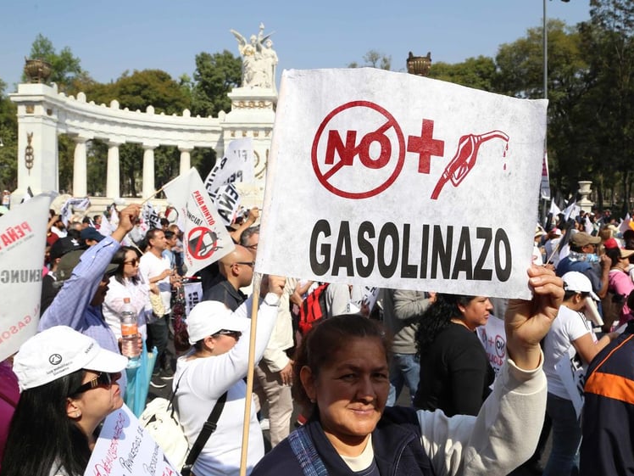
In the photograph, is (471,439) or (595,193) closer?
(471,439)

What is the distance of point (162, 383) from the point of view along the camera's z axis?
8509mm

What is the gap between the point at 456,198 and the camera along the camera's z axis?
7.45ft

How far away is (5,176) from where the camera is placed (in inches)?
2057

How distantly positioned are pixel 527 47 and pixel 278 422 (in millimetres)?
46081

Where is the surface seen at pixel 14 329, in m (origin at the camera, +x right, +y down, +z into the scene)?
(-1.29, 0.39, 2.94)

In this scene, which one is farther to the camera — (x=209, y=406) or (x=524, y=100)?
(x=209, y=406)

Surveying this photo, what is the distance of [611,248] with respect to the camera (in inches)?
321

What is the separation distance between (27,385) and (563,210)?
1857cm

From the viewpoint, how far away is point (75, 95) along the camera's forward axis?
222ft

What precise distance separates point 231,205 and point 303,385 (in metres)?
7.95

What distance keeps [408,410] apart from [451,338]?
5.78 feet

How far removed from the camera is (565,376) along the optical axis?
15.6ft

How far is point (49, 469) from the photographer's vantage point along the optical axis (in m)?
2.31

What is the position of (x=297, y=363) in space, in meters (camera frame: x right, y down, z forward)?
(-0.06, 0.42, 2.30)

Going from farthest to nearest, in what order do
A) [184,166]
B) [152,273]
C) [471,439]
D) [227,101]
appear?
[227,101], [184,166], [152,273], [471,439]

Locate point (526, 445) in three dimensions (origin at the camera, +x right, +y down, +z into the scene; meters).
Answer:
(0.61, 0.61, 2.04)

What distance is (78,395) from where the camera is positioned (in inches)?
98.0

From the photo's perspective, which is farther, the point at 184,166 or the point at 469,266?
the point at 184,166

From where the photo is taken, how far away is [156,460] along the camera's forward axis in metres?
2.55

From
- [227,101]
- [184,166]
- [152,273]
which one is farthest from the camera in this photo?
[227,101]

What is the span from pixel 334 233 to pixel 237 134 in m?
45.7

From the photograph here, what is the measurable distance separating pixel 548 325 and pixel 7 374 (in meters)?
2.43
